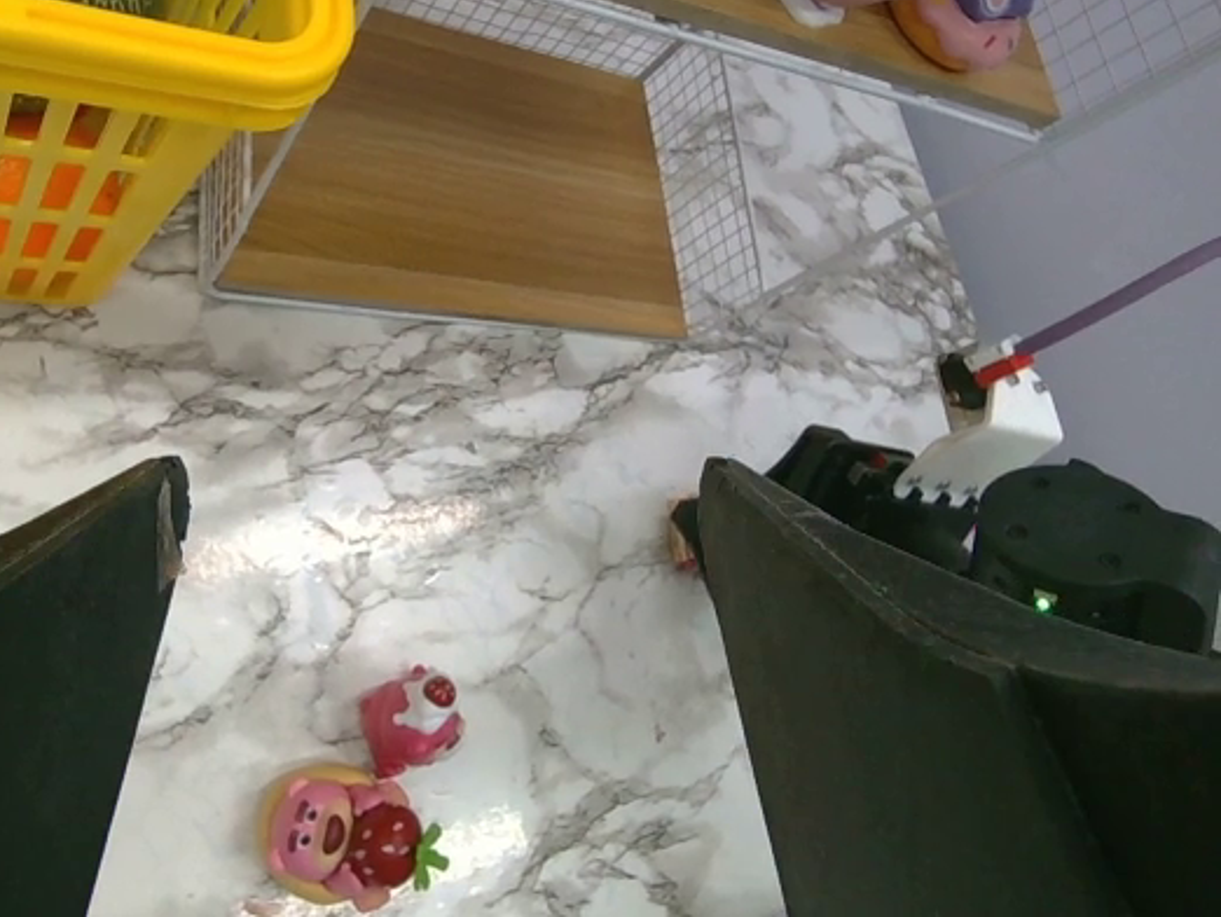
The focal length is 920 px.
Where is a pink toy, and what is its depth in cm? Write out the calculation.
Position in the image: (412, 724)
Edge pixels: (397, 679), (427, 762)
Apparent size = sqrt((427 - 397)^2 + (762 - 679)^2) = 88 px
Actual size: about 3.6 cm
Distance from the camera = focal length * actual size / apparent size = 920 * 3.6 / 88 = 37.6 cm
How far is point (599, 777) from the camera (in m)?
0.465
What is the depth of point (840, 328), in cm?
66.8
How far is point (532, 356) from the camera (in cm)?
52.9
